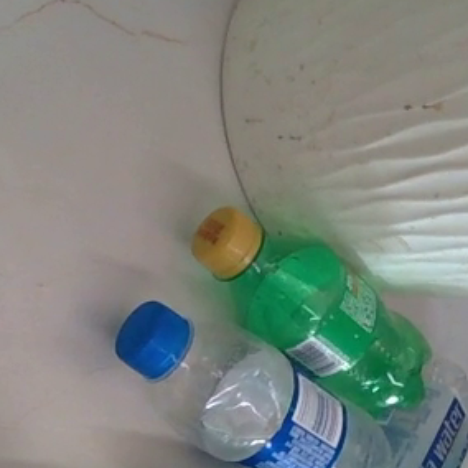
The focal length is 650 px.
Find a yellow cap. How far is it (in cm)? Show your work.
Location: (228, 241)
Edge pixels: (204, 218), (250, 264)
Size in pixels = √((250 − 204)² + (264 − 218)²) = 65 px
Actual size ≈ 3.1 cm
Depth = focal length × actual size ÷ size in pixels = 650 × 3.1 ÷ 65 = 31.0 cm
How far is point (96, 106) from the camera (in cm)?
29.7
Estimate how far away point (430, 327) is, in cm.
47.1
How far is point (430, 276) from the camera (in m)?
0.317
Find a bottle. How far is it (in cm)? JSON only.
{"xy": [300, 299], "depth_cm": 30.6}
